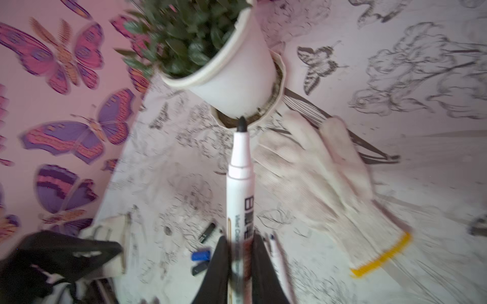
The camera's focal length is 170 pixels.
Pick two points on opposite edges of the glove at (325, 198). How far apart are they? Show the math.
True size ≈ 10.1 cm
Edge pixels: (304, 221), (362, 161)
Apparent size = √((362 − 304)² + (221 − 161)²) = 83 px
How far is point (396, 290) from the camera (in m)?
0.174
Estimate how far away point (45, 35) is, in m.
0.429
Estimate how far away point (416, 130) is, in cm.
19.9
